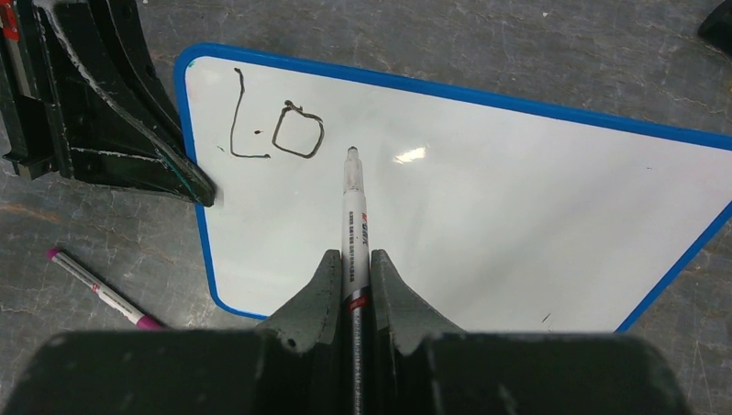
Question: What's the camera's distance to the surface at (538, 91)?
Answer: Somewhere near 37.1 centimetres.

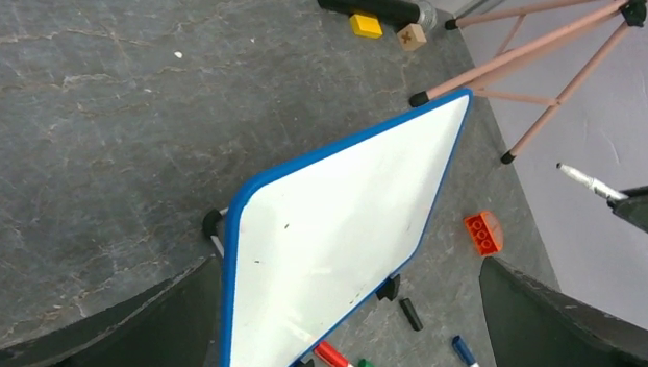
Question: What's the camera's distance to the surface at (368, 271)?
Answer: Somewhere near 42.1 centimetres.

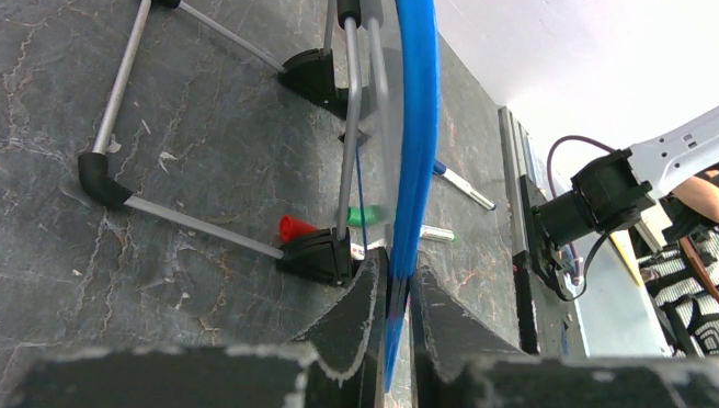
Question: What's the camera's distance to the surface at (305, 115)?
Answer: Somewhere near 35.0 centimetres.

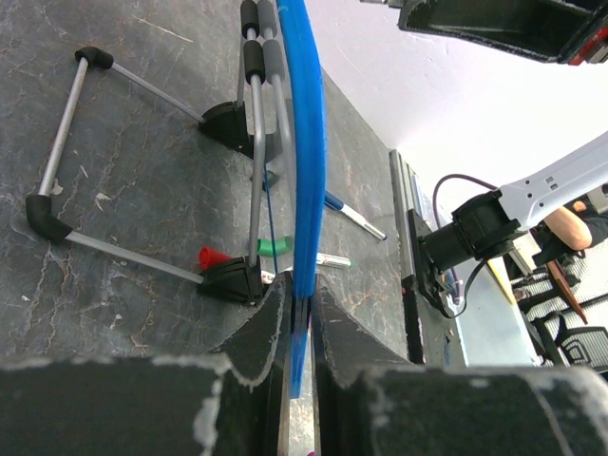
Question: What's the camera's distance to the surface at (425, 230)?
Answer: Somewhere near 69.7 centimetres.

